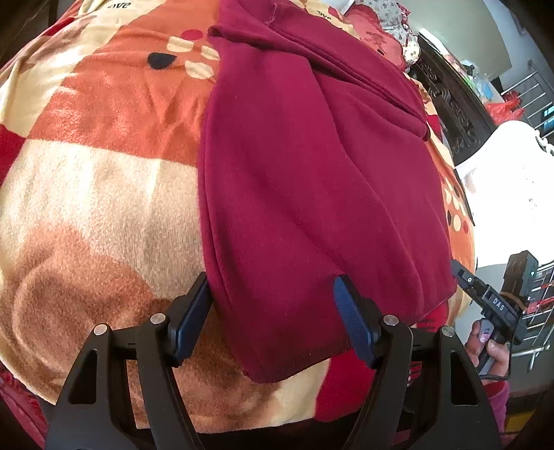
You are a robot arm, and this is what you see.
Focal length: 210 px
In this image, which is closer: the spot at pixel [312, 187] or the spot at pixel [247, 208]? the spot at pixel [247, 208]
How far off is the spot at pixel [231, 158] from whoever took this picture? 132 millimetres
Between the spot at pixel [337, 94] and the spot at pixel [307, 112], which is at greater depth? the spot at pixel [337, 94]
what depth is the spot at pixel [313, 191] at 147 millimetres
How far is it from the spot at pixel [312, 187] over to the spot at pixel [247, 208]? 51 millimetres
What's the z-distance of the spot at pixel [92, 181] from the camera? 96 millimetres
